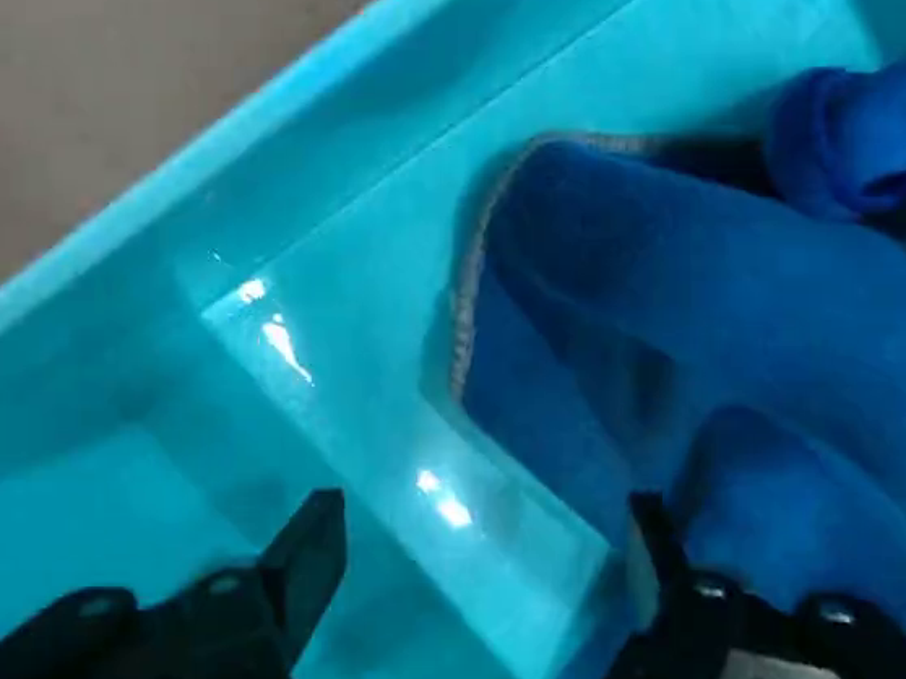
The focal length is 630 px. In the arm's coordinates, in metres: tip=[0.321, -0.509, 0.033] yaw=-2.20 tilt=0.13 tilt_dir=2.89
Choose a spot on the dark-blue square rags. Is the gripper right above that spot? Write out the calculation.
Dark-blue square rags: at (729, 350)
Spot straight below the gripper: (491, 450)
Error right in the image ≈ 0.055 m
Error up in the image ≈ 0.044 m
Image right, in the arm's axes = (cos(yaw), sin(yaw)) = (cos(-2.20), sin(-2.20)) = (-0.589, -0.808)
Image up, in the arm's axes = (-sin(yaw), cos(yaw)) = (0.808, -0.589)
Move = error right × image right + error up × image up = 0.055 × (-0.589, -0.808) + 0.044 × (0.808, -0.589) = (0.003, -0.070) m
Target = tip + move = (0.321, -0.509) + (0.003, -0.070) = (0.324, -0.579) m
Length of the move = √(0.003² + (-0.070)²) = 0.070 m
Lined up (within 0.02 m)? 0.070 ≥ 0.02, so no
